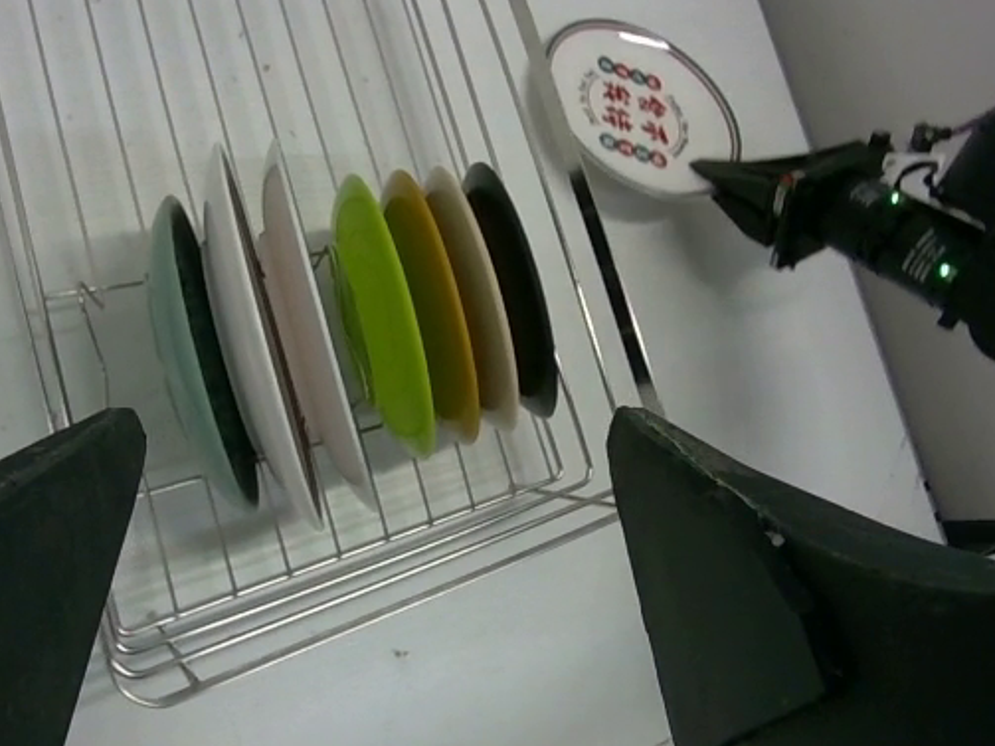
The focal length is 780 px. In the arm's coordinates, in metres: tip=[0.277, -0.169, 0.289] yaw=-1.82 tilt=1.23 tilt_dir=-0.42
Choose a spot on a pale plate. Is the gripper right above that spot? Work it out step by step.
Pale plate: at (252, 353)
Going straight down, the gripper lands at: (151, 523)
Error right in the picture ≈ 0.009 m
Error up in the picture ≈ 0.052 m
Picture right, in the arm's axes = (cos(yaw), sin(yaw)) = (cos(-1.82), sin(-1.82)) = (-0.247, -0.969)
Picture up, in the arm's axes = (-sin(yaw), cos(yaw)) = (0.969, -0.247)
Move = error right · picture right + error up · picture up = 0.009 · (-0.247, -0.969) + 0.052 · (0.969, -0.247) = (0.048, -0.022) m
Goal = tip + move = (0.277, -0.169) + (0.048, -0.022) = (0.325, -0.191) m
Length of the move = √(0.048² + (-0.022)²) = 0.053 m
Lined up (within 0.02 m)? 0.053 ≥ 0.02, so no
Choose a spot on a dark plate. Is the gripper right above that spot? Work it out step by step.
Dark plate: at (485, 190)
Going straight down, the gripper lands at: (151, 523)
Error right in the picture ≈ 0.140 m
Error up in the picture ≈ 0.169 m
Picture right, in the arm's axes = (cos(yaw), sin(yaw)) = (cos(-1.82), sin(-1.82)) = (-0.247, -0.969)
Picture up, in the arm's axes = (-sin(yaw), cos(yaw)) = (0.969, -0.247)
Move = error right · picture right + error up · picture up = 0.140 · (-0.247, -0.969) + 0.169 · (0.969, -0.247) = (0.129, -0.177) m
Goal = tip + move = (0.277, -0.169) + (0.129, -0.177) = (0.406, -0.346) m
Length of the move = √(0.129² + (-0.177)²) = 0.219 m
Lined up (within 0.02 m)? 0.219 ≥ 0.02, so no
